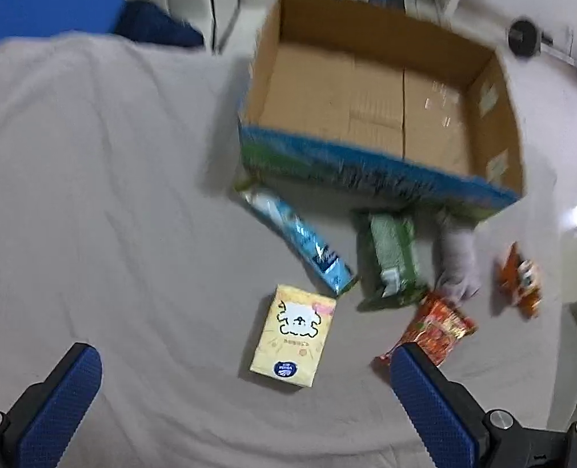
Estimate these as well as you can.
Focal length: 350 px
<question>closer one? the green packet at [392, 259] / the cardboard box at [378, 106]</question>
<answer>It's the green packet.</answer>
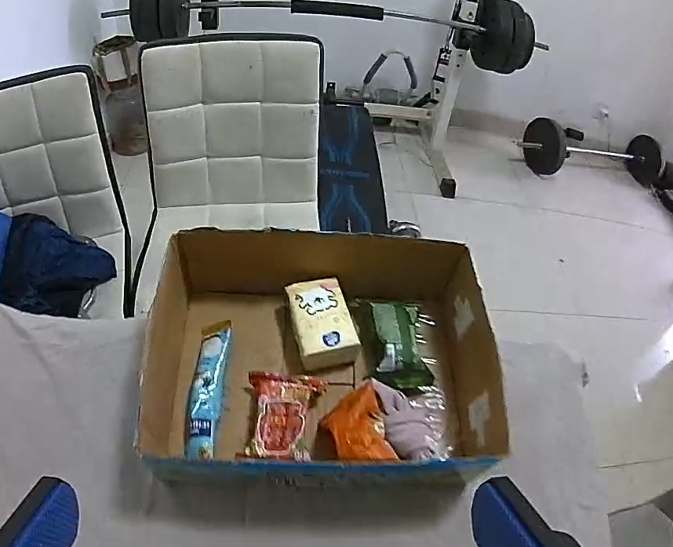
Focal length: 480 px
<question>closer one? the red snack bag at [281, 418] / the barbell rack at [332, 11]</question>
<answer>It's the red snack bag.</answer>
